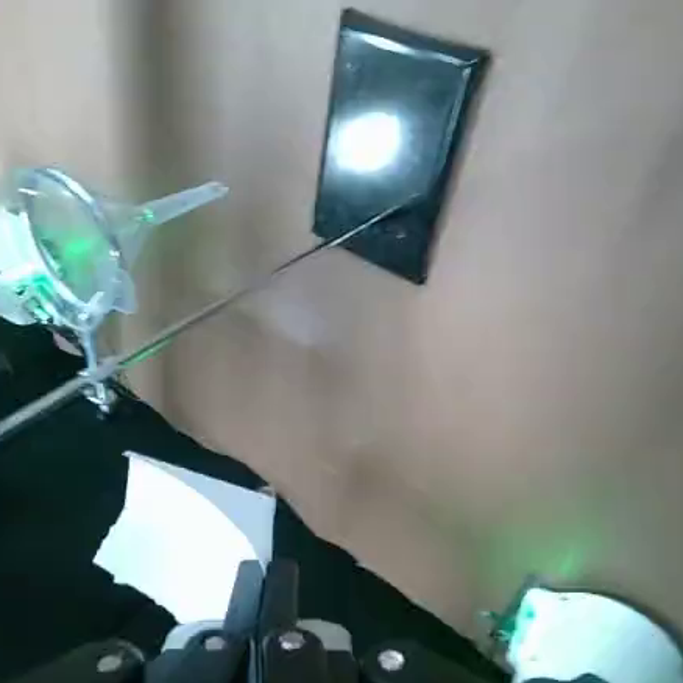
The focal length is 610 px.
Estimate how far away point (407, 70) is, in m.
0.476
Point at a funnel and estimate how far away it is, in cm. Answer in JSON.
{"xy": [69, 250], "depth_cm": 32.7}
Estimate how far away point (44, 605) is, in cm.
84.1
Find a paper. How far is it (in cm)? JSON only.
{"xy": [186, 529], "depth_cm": 17.4}
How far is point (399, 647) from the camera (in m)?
0.105
